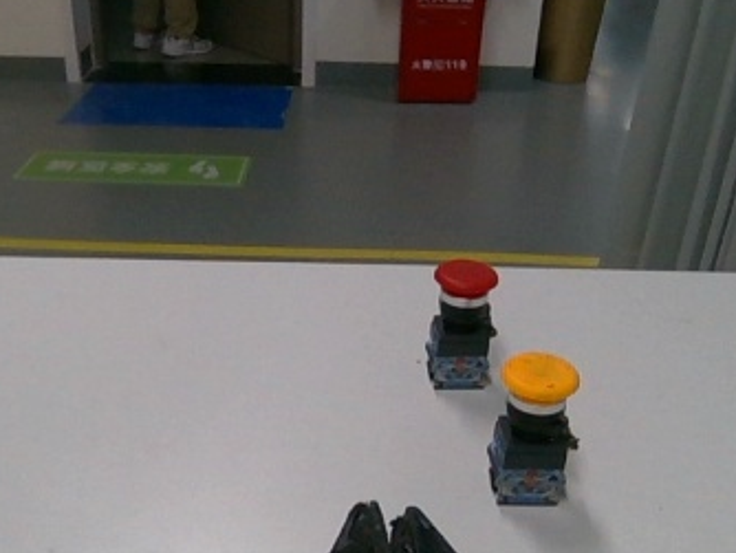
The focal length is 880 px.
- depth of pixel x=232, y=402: 52.5 centimeters
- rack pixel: Rack not found
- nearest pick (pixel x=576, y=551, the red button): Pixel x=576, y=551
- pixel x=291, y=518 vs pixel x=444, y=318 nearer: Pixel x=291, y=518
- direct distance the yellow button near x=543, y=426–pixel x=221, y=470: 17.2 centimeters
